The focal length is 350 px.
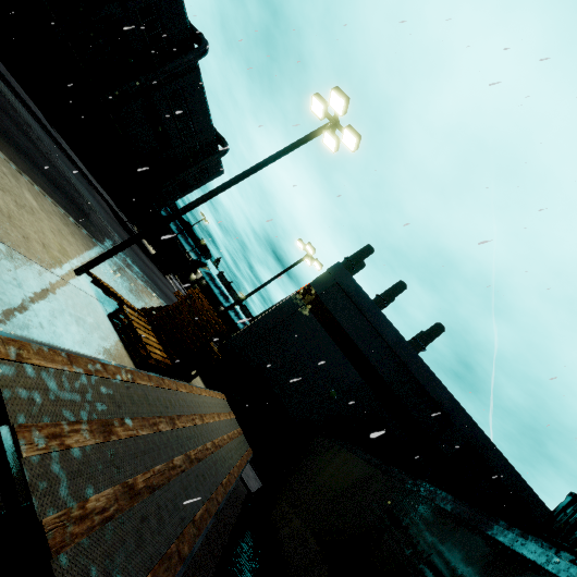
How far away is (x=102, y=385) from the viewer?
348cm

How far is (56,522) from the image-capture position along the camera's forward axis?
200 cm

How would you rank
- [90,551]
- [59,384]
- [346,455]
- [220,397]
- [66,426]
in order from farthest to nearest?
[220,397]
[346,455]
[59,384]
[66,426]
[90,551]

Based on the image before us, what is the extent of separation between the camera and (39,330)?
20.3 feet

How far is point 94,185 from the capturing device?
32424 millimetres

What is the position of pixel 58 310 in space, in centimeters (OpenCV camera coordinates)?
(-496, 47, 742)

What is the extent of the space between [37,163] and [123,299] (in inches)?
406

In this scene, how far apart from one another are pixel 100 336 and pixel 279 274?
1409 centimetres

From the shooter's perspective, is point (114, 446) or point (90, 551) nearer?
point (90, 551)

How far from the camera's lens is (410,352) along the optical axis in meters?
20.5

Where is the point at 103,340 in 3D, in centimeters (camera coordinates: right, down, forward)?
(-476, 132, 896)

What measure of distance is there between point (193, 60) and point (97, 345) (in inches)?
1282

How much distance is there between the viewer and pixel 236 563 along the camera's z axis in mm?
8913

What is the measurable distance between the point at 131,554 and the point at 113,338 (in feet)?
27.0

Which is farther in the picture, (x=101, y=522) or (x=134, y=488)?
(x=134, y=488)

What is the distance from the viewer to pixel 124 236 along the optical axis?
3168cm

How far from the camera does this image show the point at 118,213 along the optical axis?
122 feet

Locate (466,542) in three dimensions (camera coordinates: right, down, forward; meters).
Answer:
(1.59, 2.26, 3.22)

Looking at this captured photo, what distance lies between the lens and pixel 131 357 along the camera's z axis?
1010 cm

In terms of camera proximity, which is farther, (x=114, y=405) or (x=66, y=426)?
(x=114, y=405)

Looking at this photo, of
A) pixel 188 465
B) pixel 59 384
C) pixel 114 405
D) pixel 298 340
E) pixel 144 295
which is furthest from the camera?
pixel 298 340

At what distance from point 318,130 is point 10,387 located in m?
11.8

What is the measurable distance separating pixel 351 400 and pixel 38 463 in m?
19.1
